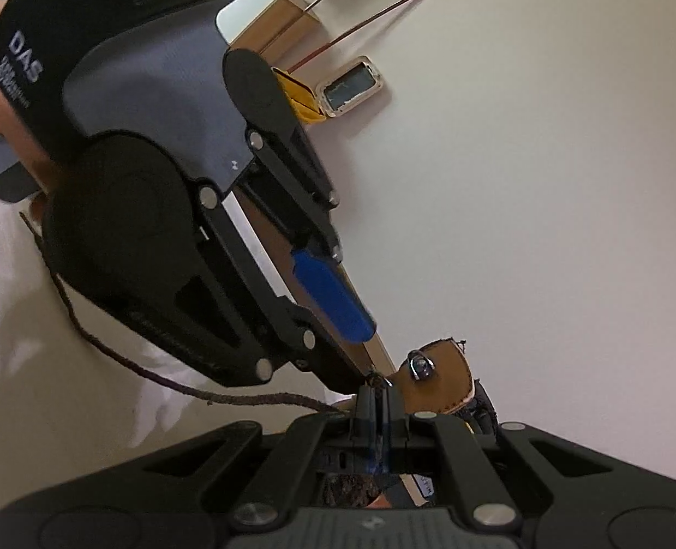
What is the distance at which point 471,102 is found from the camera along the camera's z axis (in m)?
1.403

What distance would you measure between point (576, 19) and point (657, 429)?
1610mm

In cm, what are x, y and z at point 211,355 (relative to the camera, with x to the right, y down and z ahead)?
(-3.9, 2.4, 11.8)

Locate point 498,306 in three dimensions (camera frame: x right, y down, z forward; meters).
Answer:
(0.587, 0.112, 1.407)

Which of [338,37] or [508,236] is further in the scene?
[338,37]

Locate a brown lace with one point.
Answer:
[182, 388]

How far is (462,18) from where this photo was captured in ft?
4.535

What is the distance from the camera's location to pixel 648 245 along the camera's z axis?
1.101 m

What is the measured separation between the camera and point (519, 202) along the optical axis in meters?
1.346

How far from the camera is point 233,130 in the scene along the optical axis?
0.146 m

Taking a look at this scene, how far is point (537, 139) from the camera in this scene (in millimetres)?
1291

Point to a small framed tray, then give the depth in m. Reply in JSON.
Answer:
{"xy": [351, 85], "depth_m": 1.629}

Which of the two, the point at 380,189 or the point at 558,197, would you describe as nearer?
the point at 558,197

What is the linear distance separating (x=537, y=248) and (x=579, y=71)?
0.717 metres

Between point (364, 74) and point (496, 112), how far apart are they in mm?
590

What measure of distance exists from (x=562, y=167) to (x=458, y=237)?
479 mm

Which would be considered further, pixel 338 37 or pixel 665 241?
pixel 338 37

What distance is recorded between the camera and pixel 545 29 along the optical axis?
1.221m

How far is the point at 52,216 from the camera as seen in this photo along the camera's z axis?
85 millimetres
